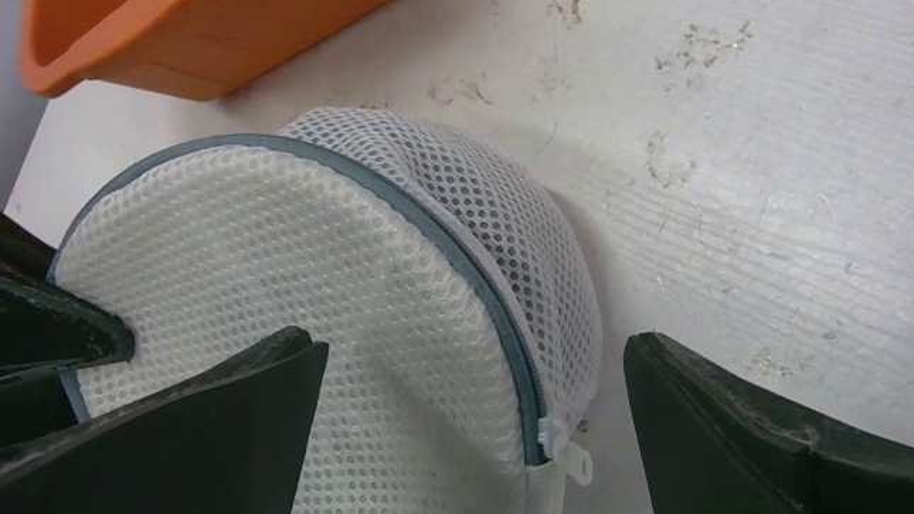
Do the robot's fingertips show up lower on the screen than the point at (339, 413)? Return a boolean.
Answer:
false
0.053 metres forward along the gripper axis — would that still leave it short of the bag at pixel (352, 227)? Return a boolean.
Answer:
false
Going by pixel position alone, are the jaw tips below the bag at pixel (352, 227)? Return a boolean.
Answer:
true
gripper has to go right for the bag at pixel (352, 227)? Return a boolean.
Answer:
false
